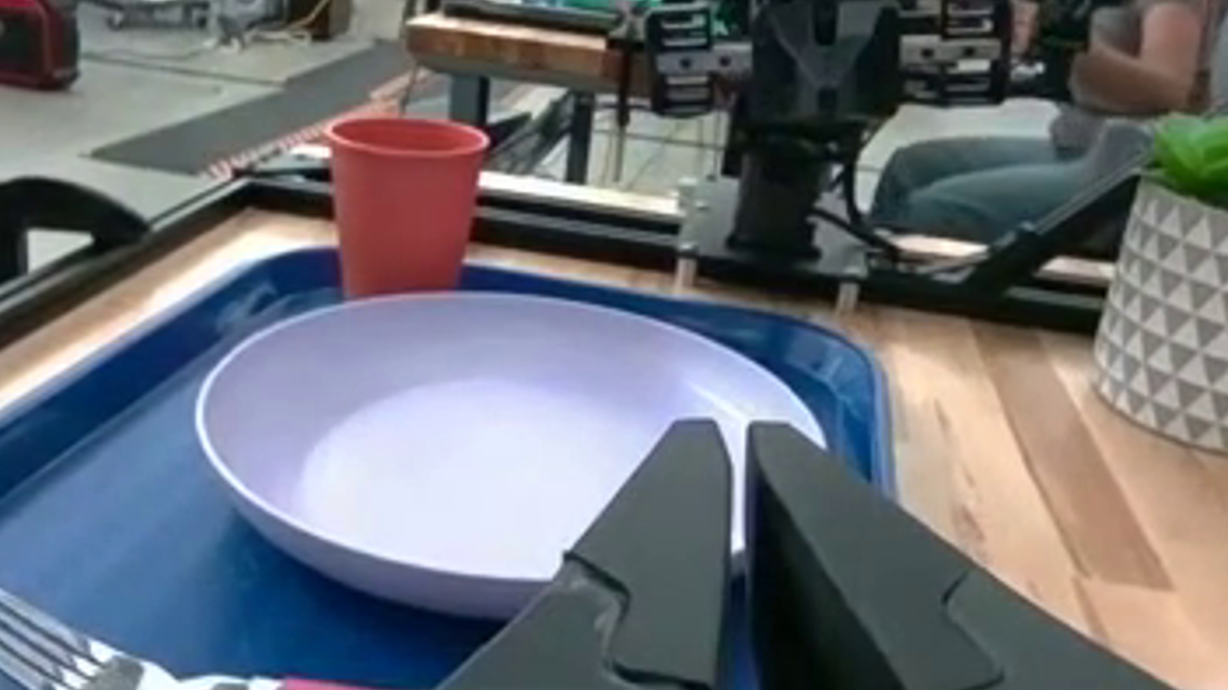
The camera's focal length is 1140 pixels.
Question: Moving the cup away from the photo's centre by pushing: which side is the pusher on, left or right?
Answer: right

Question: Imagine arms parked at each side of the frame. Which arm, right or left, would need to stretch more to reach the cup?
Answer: right

